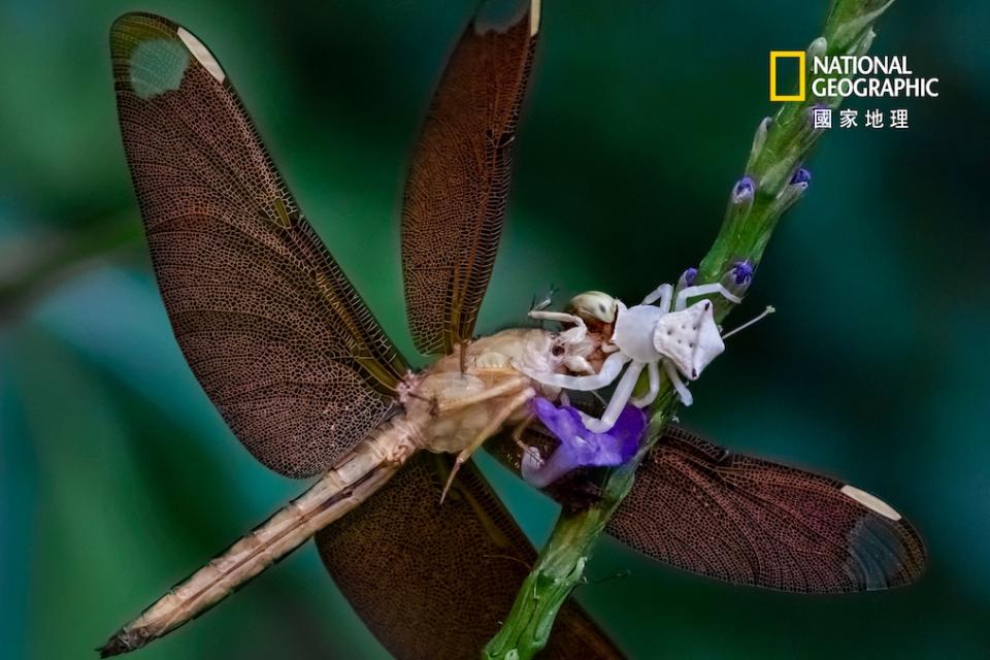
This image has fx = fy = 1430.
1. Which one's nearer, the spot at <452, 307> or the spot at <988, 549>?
spot at <452, 307>
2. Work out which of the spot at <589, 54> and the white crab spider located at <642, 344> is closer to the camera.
white crab spider located at <642, 344>
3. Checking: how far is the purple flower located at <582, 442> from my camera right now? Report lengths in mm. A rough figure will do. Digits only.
89
